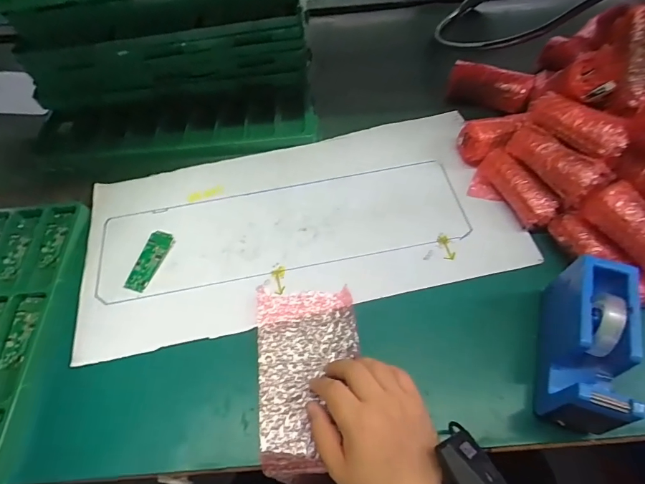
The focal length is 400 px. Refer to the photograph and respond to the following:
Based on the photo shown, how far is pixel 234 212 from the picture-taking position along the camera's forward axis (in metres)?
0.493

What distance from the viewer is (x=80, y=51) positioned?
0.530 m

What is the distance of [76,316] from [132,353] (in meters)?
0.079

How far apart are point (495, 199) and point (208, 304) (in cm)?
35.4

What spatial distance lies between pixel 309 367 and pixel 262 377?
46 mm

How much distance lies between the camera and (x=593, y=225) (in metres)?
0.403

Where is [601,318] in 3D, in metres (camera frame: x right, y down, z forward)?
(0.223, 0.062, 0.323)

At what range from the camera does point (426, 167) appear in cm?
51.6

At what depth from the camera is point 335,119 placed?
0.618m

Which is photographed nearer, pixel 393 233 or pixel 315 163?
pixel 393 233

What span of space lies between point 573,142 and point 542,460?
0.451 m

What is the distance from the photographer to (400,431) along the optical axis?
314 millimetres

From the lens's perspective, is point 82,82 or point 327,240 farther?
point 82,82

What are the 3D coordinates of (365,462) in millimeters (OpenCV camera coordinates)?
(33, 167, 306)

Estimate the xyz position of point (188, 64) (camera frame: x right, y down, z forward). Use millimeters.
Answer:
(-182, -243, 551)

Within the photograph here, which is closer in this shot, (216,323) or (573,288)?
(573,288)

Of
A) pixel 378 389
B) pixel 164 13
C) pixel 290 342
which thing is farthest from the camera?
pixel 164 13

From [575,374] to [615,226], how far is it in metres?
0.153

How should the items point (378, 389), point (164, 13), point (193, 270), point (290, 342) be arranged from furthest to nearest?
point (164, 13) → point (193, 270) → point (290, 342) → point (378, 389)

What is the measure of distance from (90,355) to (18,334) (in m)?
0.086

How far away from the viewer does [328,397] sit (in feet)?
1.122

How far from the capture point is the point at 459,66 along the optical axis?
0.564m

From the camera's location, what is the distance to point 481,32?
69.3 centimetres
